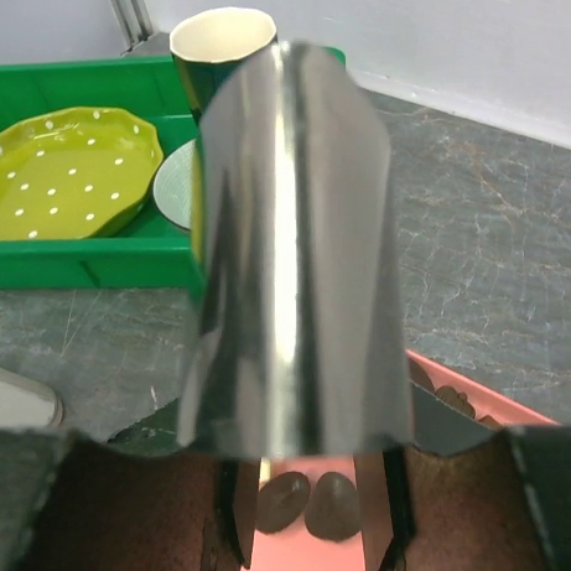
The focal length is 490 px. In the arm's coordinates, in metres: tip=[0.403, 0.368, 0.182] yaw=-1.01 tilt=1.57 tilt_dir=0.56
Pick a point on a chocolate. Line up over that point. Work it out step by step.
Chocolate: at (333, 508)
Spot straight below the gripper: (326, 484)
Offset right in the image ≈ 0.004 m
Offset up in the image ≈ -0.012 m
Image right, in the arm's axes = (cos(yaw), sin(yaw)) = (cos(-1.01), sin(-1.01)) = (0.532, -0.847)
Image up, in the arm's axes = (-sin(yaw), cos(yaw)) = (0.847, 0.532)
Move = offset right × image right + offset up × image up = 0.004 × (0.532, -0.847) + (-0.012) × (0.847, 0.532) = (-0.008, -0.010) m
Target = tip + move = (0.403, 0.368) + (-0.008, -0.010) = (0.395, 0.358) m
Distance to move = √((-0.008)² + (-0.010)²) = 0.013 m
Lined up before moving (within 0.02 m)? 0.013 < 0.02, so yes
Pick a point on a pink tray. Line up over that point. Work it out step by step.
Pink tray: at (292, 549)
Spot straight below the gripper: (326, 484)
Offset right in the image ≈ -0.018 m
Offset up in the image ≈ -0.027 m
Image right, in the arm's axes = (cos(yaw), sin(yaw)) = (cos(-1.01), sin(-1.01)) = (0.532, -0.847)
Image up, in the arm's axes = (-sin(yaw), cos(yaw)) = (0.847, 0.532)
Move = offset right × image right + offset up × image up = -0.018 × (0.532, -0.847) + (-0.027) × (0.847, 0.532) = (-0.032, 0.001) m
Target = tip + move = (0.403, 0.368) + (-0.032, 0.001) = (0.371, 0.369) m
Distance to move = √((-0.032)² + 0.001²) = 0.032 m
Lined up before moving (within 0.02 m)? 0.032 ≥ 0.02, so no
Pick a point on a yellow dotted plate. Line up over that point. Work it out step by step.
Yellow dotted plate: at (66, 171)
Spot straight below the gripper: (326, 484)
Offset right in the image ≈ -0.236 m
Offset up in the image ≈ 0.283 m
Image right, in the arm's axes = (cos(yaw), sin(yaw)) = (cos(-1.01), sin(-1.01)) = (0.532, -0.847)
Image up, in the arm's axes = (-sin(yaw), cos(yaw)) = (0.847, 0.532)
Move = offset right × image right + offset up × image up = -0.236 × (0.532, -0.847) + 0.283 × (0.847, 0.532) = (0.114, 0.350) m
Target = tip + move = (0.403, 0.368) + (0.114, 0.350) = (0.517, 0.718) m
Distance to move = √(0.114² + 0.350²) = 0.368 m
Lined up before moving (within 0.02 m)? 0.368 ≥ 0.02, so no
